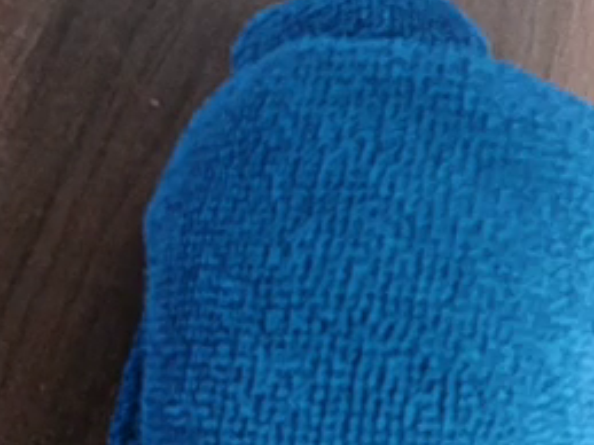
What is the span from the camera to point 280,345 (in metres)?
0.07

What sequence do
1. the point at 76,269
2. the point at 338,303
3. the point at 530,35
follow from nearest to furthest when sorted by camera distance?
the point at 338,303 < the point at 76,269 < the point at 530,35

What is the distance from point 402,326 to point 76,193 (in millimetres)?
71

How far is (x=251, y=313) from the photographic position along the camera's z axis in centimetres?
6.8

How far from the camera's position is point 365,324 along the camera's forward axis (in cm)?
6.5

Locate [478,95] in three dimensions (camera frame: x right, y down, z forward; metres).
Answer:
(0.016, -0.012, 0.069)

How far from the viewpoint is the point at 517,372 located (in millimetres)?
65

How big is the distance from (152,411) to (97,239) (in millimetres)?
51

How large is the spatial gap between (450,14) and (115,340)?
0.07 m

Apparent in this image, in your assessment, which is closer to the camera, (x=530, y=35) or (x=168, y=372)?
(x=168, y=372)

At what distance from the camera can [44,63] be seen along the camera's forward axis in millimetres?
123

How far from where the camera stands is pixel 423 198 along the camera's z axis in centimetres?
6.7

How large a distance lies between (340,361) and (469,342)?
1.1 cm

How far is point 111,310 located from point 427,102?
66 mm

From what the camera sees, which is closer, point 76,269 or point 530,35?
point 76,269

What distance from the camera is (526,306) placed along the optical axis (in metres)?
0.07

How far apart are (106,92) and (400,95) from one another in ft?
0.23

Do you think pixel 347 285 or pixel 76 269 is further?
pixel 76 269

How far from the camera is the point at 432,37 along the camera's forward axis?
8.2 cm

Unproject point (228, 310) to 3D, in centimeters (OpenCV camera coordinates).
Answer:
(-0.6, 0.8, 6.9)

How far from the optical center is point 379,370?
0.211 ft

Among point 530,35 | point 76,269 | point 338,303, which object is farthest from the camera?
point 530,35

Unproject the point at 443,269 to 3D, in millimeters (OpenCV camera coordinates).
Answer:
(13, 4, 66)
